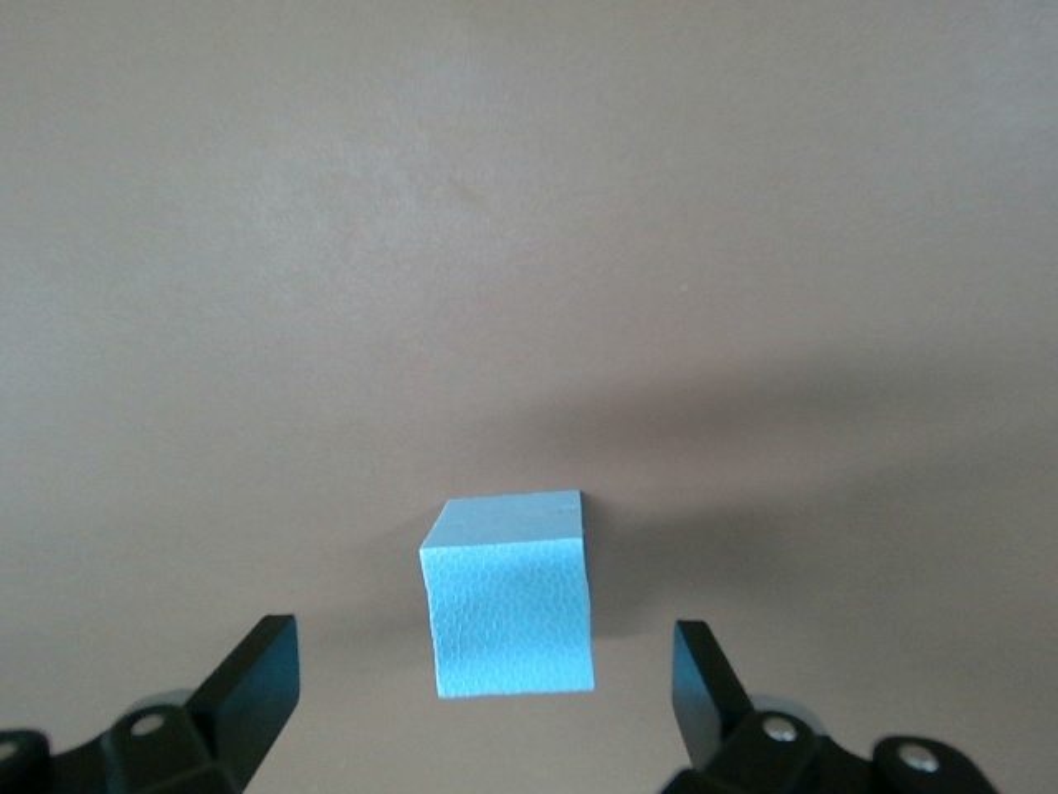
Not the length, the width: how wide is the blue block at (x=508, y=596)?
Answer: Around 5.7 cm.
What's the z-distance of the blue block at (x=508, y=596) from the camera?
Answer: Around 22.3 cm.
